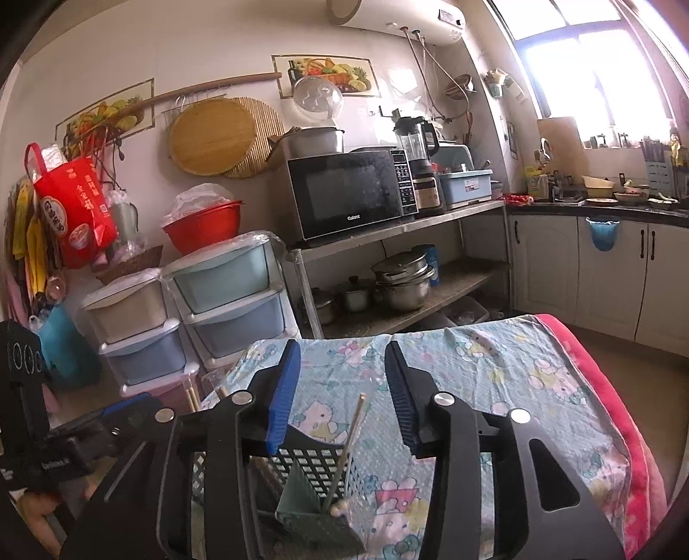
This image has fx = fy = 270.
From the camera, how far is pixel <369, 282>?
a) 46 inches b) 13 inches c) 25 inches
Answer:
a)
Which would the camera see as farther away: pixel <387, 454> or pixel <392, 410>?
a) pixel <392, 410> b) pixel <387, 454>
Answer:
a)
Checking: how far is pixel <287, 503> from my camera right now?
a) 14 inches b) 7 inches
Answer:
b)
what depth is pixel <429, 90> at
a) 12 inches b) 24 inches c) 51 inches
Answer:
c)
